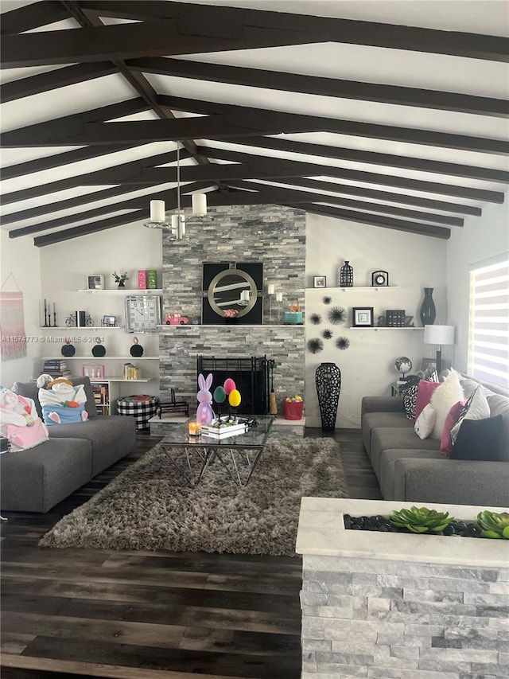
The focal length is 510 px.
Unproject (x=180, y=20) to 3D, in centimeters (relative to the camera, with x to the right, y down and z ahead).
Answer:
(-38, -163, 261)

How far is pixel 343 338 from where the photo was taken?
23.2 feet

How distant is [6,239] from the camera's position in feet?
22.4

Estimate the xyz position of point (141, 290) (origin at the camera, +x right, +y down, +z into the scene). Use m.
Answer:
(-1.62, -0.70, 7.31)

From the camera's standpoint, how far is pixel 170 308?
710cm

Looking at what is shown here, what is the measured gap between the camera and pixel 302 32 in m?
2.56

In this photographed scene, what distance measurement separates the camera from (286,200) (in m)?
6.30

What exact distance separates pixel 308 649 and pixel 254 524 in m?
1.73

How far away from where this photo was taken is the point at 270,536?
353cm

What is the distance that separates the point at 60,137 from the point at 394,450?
3658 millimetres

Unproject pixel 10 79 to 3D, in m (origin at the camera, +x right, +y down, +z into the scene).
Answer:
(-1.61, -1.72, 3.37)

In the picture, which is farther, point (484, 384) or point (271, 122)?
point (484, 384)

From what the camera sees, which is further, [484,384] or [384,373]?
[384,373]

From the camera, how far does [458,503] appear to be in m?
3.31

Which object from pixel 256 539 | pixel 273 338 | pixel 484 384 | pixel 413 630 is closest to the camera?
pixel 413 630

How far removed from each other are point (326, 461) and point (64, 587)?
2.99m

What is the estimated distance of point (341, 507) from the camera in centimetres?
238

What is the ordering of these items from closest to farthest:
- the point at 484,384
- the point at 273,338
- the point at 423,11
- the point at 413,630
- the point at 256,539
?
the point at 413,630 → the point at 423,11 → the point at 256,539 → the point at 484,384 → the point at 273,338

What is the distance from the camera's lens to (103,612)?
2715mm

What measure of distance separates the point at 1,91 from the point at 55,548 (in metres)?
3.08

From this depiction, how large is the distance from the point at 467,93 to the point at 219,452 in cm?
401

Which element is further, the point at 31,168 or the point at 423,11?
the point at 31,168

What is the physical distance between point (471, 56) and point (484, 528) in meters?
2.17
